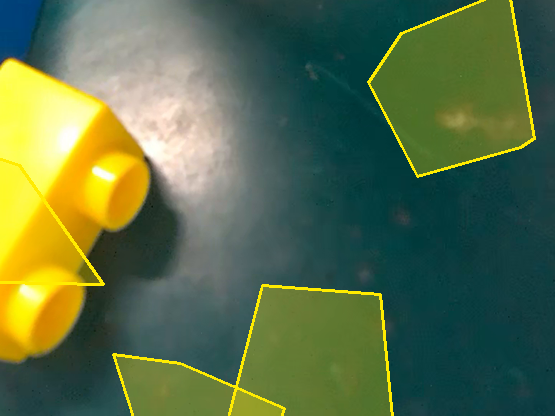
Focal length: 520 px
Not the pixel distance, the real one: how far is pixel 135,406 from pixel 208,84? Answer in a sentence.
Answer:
It comes to 1.8 in.
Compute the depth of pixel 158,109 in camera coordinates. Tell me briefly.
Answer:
Roughly 3.2 in.
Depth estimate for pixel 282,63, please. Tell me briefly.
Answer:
Somewhere near 3.2 in.
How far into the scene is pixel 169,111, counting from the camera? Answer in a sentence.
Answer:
The camera is 3.2 in from pixel 169,111.
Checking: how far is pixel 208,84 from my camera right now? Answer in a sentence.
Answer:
It's roughly 3.2 in from the lens.
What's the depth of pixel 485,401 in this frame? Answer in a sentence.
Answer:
Pixel 485,401 sits about 2.5 in away.
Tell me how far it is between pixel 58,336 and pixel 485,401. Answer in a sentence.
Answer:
They're about 2.0 in apart.
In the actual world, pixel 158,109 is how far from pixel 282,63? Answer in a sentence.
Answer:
It's about 0.8 in.
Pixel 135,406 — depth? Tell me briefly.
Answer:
2.6 in, roughly.
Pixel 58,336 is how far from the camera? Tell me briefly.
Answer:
Close to 2.6 in.
